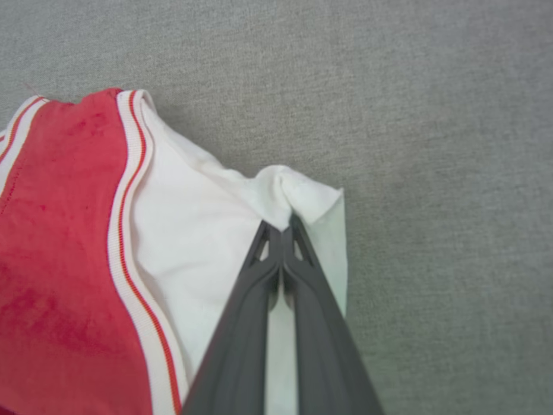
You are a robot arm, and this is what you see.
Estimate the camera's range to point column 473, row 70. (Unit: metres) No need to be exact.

0.14 metres

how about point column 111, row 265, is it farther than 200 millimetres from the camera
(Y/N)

N

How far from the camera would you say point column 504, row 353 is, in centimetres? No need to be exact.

12 centimetres

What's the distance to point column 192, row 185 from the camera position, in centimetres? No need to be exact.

14 centimetres

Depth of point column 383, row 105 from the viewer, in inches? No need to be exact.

6 inches

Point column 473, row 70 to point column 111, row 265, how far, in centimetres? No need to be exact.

20 centimetres

